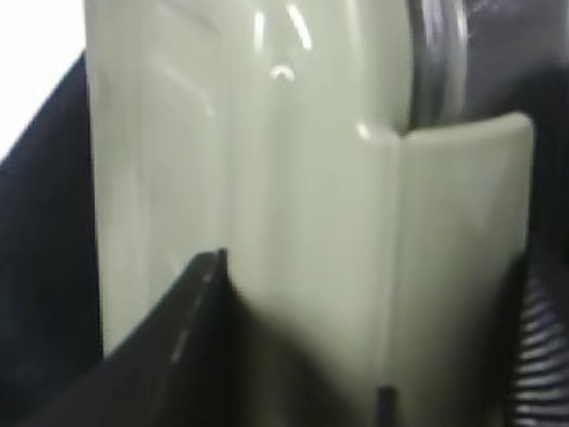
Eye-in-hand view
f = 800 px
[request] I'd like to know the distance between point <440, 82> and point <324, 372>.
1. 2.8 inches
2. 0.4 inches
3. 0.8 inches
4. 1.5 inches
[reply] 4
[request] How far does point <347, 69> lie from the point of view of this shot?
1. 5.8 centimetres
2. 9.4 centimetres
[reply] 2
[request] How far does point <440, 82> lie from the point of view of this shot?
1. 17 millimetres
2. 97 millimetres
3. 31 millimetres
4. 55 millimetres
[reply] 2
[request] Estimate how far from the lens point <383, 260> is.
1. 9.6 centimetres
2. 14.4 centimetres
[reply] 1
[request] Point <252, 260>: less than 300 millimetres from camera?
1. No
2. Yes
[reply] 2
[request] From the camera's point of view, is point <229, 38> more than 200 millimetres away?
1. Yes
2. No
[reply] 2
